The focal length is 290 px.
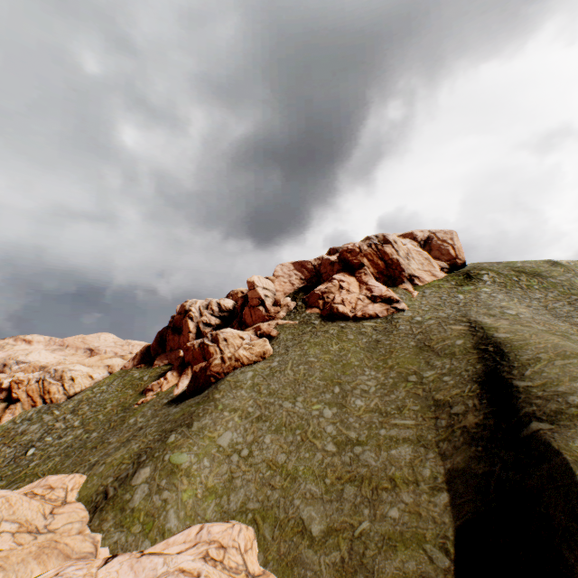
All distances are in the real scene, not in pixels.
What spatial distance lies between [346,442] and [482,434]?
8.98 meters

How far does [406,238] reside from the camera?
189 feet

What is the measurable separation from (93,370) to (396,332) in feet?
179

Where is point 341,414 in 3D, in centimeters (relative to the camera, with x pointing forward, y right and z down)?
(2464, 450, 1074)

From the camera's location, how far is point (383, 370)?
1162 inches

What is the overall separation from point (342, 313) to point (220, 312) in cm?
2710

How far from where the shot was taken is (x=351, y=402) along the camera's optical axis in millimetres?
26031

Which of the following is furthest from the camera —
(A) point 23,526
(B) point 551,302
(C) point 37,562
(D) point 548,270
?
(D) point 548,270

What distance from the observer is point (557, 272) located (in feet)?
153

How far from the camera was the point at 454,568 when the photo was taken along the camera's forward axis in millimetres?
12094

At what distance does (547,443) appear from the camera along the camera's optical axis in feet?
42.3

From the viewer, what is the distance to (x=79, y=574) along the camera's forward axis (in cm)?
1130

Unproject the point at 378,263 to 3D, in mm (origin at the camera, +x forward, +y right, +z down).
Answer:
(50781, 15790, -4523)

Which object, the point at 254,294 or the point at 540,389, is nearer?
the point at 540,389

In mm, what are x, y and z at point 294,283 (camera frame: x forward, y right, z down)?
(57156, 1161, -1161)

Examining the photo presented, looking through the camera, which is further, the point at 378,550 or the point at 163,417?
the point at 163,417

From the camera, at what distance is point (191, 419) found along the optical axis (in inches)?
1038

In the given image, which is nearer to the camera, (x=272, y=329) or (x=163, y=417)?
(x=163, y=417)

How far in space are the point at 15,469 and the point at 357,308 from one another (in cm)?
4569

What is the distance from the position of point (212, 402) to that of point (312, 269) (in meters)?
35.0

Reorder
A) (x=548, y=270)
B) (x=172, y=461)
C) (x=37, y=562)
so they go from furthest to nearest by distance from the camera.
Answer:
(x=548, y=270), (x=172, y=461), (x=37, y=562)

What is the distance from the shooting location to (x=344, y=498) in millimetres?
17438

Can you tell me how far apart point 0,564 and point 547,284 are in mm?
59774
